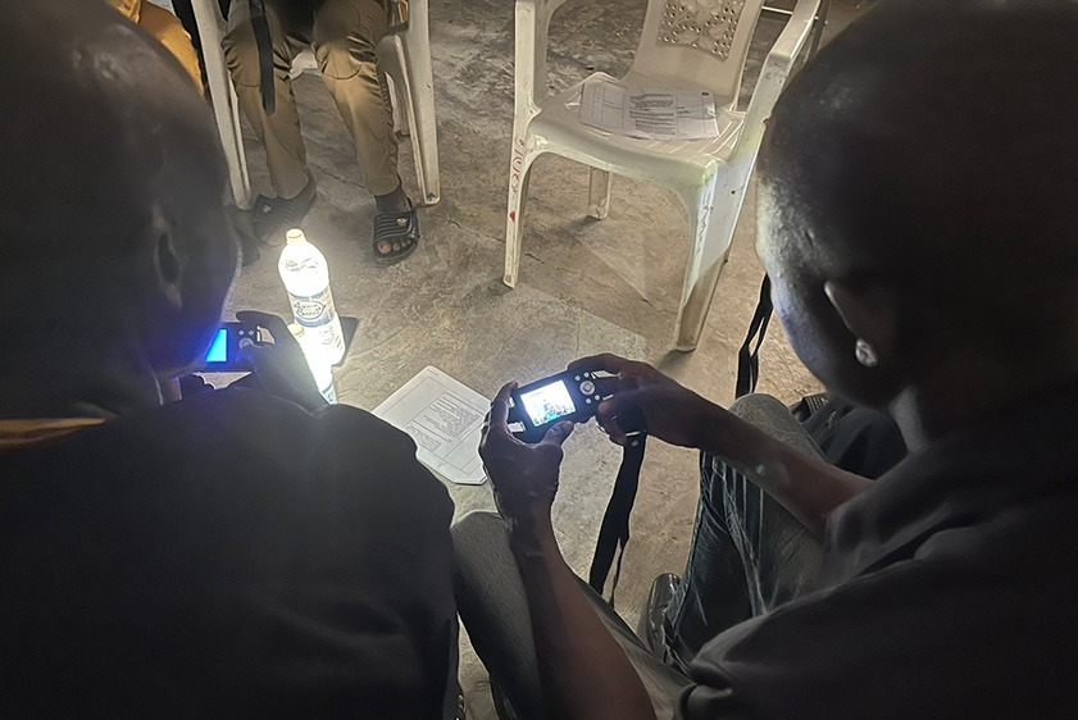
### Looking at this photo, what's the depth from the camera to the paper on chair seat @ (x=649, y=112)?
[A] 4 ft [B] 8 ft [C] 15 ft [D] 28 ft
B

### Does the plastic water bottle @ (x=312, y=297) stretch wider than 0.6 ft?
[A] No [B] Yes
A

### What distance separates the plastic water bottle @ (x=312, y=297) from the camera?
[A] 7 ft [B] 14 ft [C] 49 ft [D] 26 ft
A

